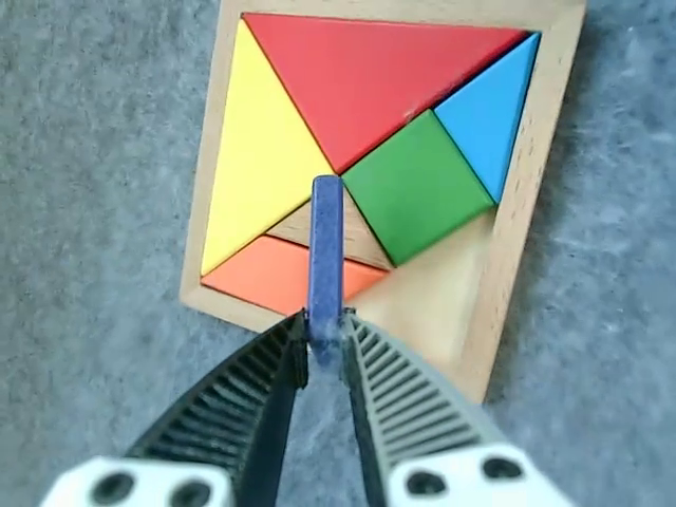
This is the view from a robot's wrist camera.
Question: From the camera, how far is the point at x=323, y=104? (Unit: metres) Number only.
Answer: 0.158

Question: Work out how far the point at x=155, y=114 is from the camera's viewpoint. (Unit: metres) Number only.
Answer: 0.197

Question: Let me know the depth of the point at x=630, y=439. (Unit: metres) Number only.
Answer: 0.135

